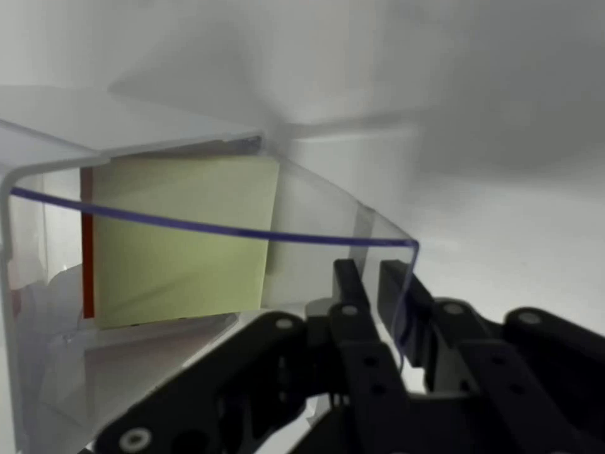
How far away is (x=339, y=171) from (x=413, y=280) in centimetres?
8.2

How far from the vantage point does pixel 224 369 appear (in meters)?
0.101

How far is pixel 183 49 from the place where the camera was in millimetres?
237

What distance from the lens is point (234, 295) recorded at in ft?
0.669

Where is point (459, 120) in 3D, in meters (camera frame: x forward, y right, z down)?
(0.189, 0.063, -0.043)

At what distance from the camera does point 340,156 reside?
0.706 feet

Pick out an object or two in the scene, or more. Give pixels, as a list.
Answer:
- drawer (319, 239)

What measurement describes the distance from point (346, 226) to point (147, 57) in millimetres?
143

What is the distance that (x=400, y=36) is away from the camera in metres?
0.190

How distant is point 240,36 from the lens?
221mm

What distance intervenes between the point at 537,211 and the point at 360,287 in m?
0.089

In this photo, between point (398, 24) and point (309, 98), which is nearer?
point (398, 24)

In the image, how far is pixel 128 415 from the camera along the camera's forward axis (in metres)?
0.087

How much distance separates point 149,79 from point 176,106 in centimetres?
2.3

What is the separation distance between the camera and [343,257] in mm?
221

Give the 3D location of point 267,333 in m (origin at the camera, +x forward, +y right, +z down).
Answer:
(0.115, -0.009, 0.027)

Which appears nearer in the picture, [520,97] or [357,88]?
[520,97]
